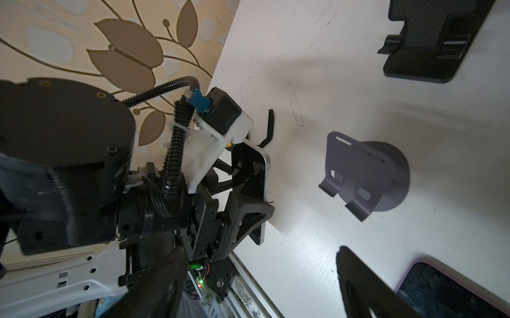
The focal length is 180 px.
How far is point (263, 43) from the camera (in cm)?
40.7
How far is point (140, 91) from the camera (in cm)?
47.9
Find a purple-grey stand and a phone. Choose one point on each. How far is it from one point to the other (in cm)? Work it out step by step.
Purple-grey stand: at (367, 167), depth ~ 15.0 cm
Phone: at (250, 157), depth ~ 21.3 cm
Difference across the image ~ 10.1 cm
Depth difference = 21.3 - 15.0 = 6.3 cm
Total distance = sqrt(difference across the image**2 + depth difference**2) = sqrt(10.1**2 + 6.3**2) = 11.9 cm
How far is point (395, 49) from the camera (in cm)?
19.9
